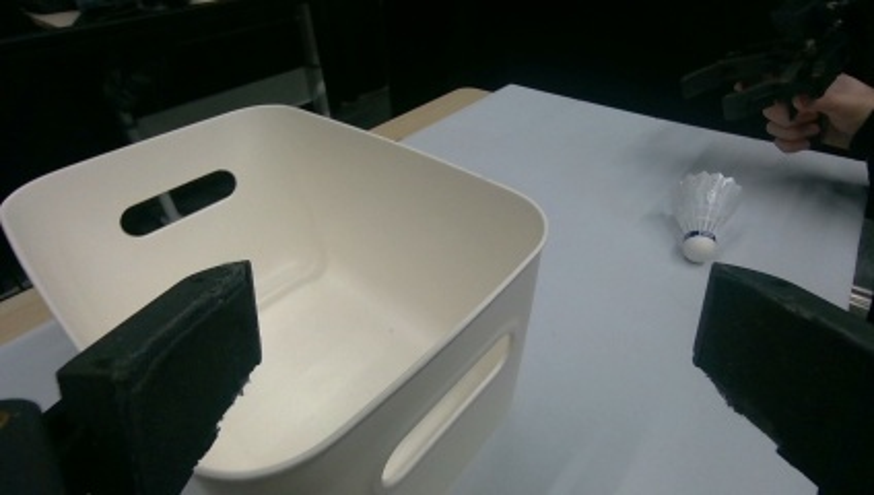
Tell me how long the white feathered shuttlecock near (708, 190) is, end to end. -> I make the white feathered shuttlecock near (708, 190) about 8.0cm.
